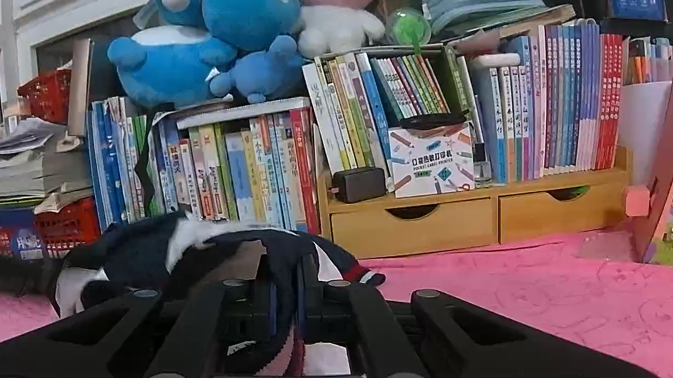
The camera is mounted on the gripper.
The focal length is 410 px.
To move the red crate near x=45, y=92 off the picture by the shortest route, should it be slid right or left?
left
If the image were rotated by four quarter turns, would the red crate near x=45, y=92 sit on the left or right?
left
